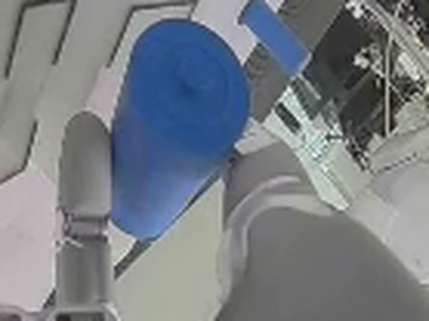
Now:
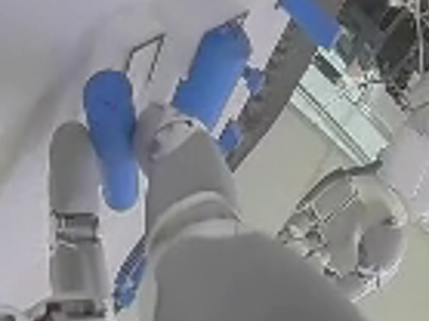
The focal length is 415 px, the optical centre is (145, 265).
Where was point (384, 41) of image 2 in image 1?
[348, 100]
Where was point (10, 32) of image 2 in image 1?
out of view
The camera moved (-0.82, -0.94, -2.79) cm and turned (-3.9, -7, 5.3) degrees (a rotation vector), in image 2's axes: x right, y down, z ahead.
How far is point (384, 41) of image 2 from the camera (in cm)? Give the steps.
Match in image 1: (348, 100)
Lens distortion: too large to triangulate
Depth ~ 140.3 cm
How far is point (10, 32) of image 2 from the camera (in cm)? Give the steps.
Match in image 1: out of view, so can't triangulate
Depth ~ 10.5 cm
